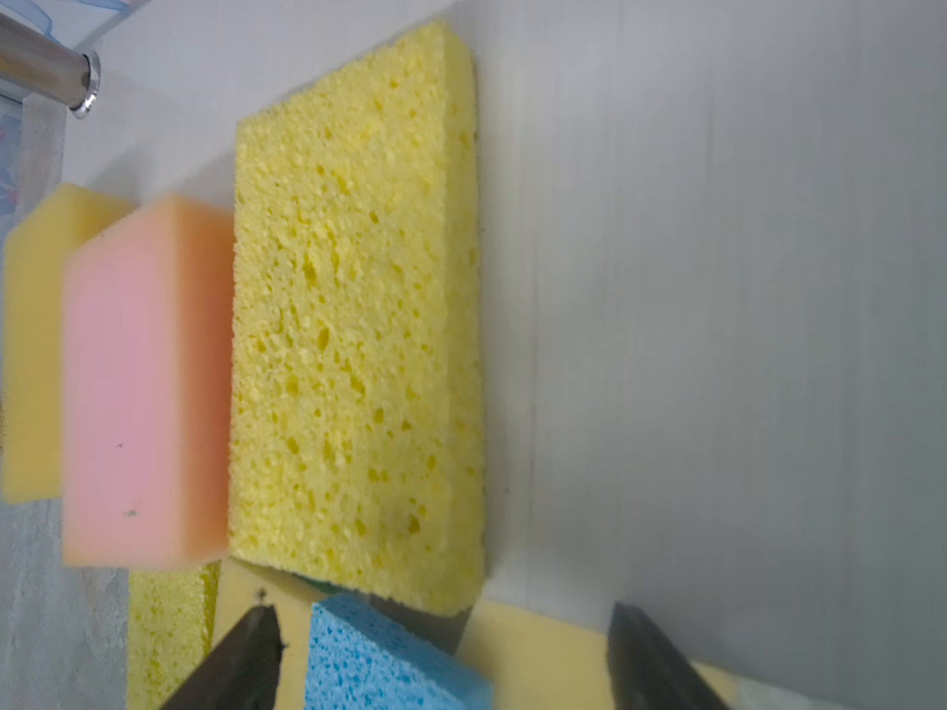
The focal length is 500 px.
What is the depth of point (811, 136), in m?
0.087
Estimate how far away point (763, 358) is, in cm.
8.9
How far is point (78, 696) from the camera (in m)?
0.350
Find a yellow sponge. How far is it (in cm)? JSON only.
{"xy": [359, 440], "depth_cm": 11.8}
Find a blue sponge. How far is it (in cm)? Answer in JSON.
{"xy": [399, 708], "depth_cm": 16.0}
